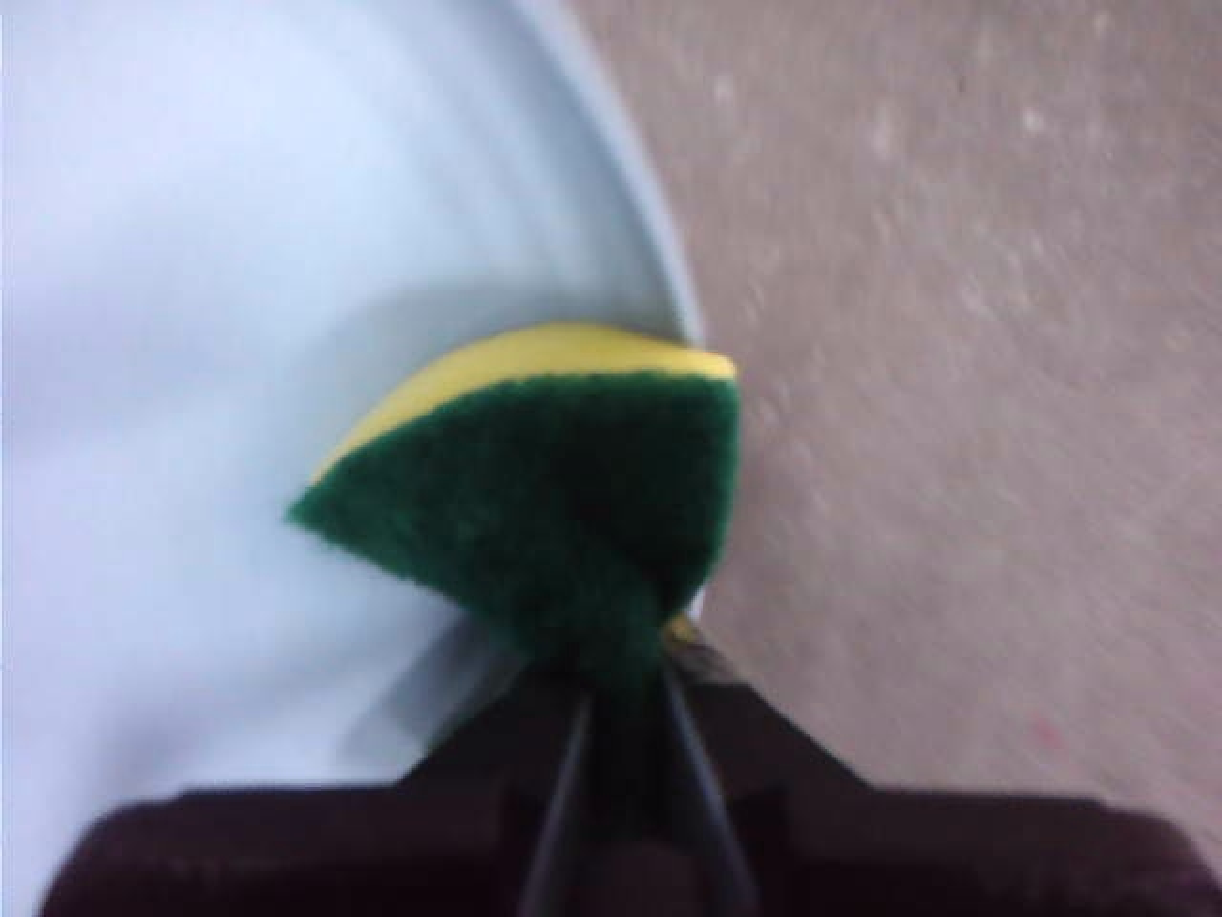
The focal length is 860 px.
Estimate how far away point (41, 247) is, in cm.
13.9
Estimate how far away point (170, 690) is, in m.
0.16
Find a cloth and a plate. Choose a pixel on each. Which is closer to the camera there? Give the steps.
Cloth: at (556, 497), depth: about 12.7 cm
Plate: at (193, 383), depth: about 15.2 cm
Comparison: 12.7 < 15.2
Closer to the camera: cloth
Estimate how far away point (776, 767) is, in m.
0.09
